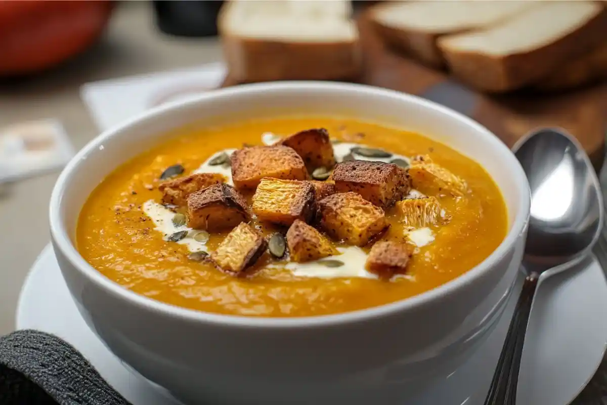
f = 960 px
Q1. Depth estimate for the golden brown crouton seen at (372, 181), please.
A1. 30.5 cm

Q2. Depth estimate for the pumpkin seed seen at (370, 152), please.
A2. 34.9 cm

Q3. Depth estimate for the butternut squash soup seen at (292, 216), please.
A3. 29.6 cm

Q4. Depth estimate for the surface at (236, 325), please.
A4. 24.6 cm

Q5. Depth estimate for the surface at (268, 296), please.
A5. 27.0 cm

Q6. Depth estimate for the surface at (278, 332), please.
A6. 24.6 cm

